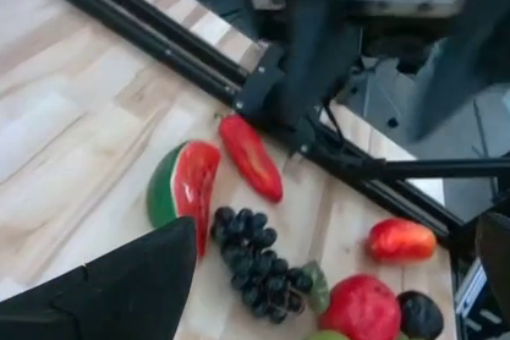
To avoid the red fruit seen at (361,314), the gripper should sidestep left.
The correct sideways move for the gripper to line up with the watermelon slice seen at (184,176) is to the left.
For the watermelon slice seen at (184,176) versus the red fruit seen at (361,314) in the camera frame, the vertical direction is up.
